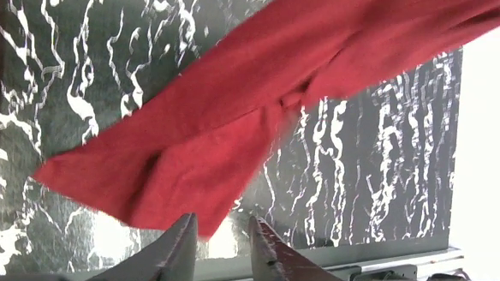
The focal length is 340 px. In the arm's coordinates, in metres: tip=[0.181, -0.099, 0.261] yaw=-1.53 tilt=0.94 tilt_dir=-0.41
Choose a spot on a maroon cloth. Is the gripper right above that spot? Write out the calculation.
Maroon cloth: at (232, 86)
Where the gripper would land: (105, 183)
Gap right in the picture ≈ 0.144 m
Gap up in the picture ≈ 0.117 m
Picture right, in the arm's axes = (cos(yaw), sin(yaw)) = (cos(-1.53), sin(-1.53)) = (0.041, -0.999)
Picture up, in the arm's axes = (-sin(yaw), cos(yaw)) = (0.999, 0.041)
Move = gap right × picture right + gap up × picture up = 0.144 × (0.041, -0.999) + 0.117 × (0.999, 0.041) = (0.123, -0.139) m
Target = tip + move = (0.181, -0.099) + (0.123, -0.139) = (0.304, -0.238) m
Length of the move = √(0.123² + (-0.139)²) = 0.186 m
Lined up (within 0.02 m)? 0.186 ≥ 0.02, so no
